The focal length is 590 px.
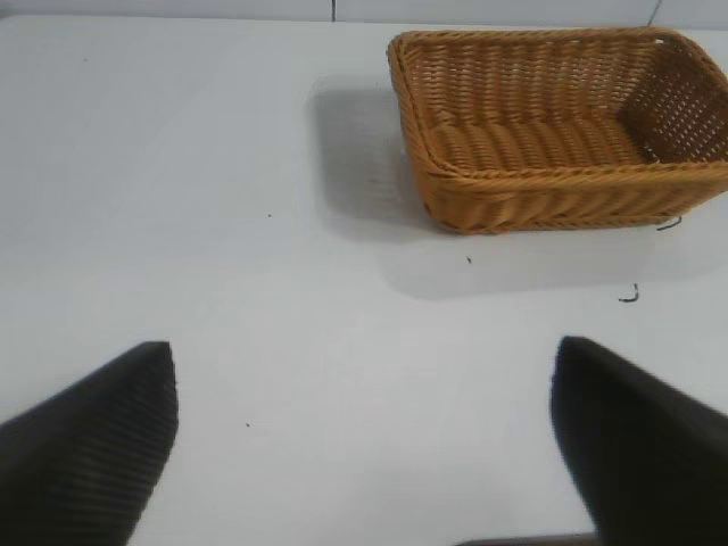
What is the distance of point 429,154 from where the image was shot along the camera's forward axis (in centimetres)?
41.1

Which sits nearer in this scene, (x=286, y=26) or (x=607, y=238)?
(x=607, y=238)

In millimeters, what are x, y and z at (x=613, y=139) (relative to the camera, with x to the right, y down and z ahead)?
(226, -111, 552)

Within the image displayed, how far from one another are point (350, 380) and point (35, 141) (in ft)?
1.156

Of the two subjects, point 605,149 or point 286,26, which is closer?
point 605,149

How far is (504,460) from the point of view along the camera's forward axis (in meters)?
0.368

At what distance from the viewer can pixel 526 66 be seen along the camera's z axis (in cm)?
53.2

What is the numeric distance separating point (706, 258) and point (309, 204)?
0.328m

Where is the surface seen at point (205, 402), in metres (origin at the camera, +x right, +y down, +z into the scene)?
(-0.106, 0.093, 0.379)

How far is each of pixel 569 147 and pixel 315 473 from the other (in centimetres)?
36.5

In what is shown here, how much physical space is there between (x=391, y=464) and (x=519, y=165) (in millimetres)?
285

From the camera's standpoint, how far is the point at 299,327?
0.416m

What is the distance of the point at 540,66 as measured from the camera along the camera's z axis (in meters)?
0.534

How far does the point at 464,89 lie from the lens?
539 mm

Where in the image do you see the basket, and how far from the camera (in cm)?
[557, 126], 55.7 cm

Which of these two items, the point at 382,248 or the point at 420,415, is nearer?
the point at 420,415

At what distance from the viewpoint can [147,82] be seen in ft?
1.895

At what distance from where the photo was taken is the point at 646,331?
434 millimetres
